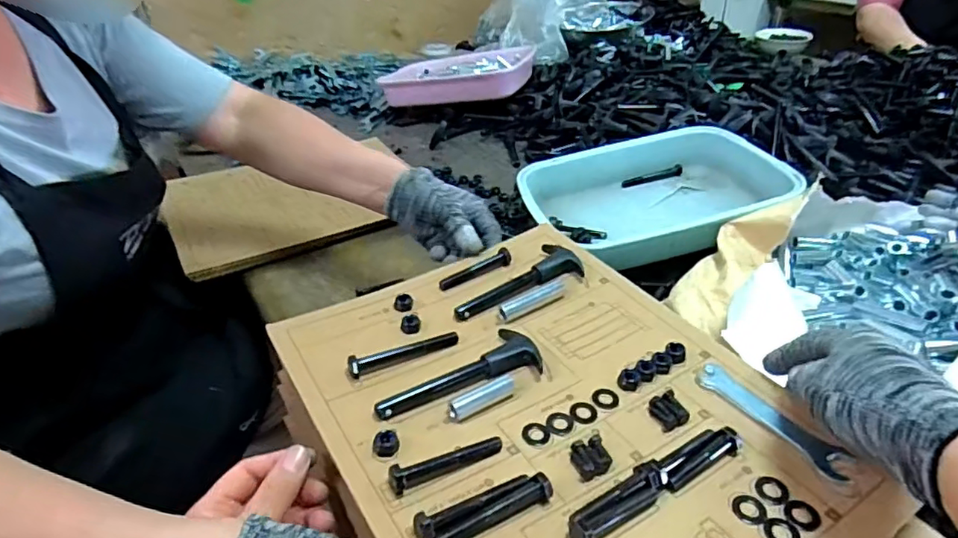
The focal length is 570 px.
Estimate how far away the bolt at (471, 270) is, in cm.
55.0
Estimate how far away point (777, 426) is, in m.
0.40
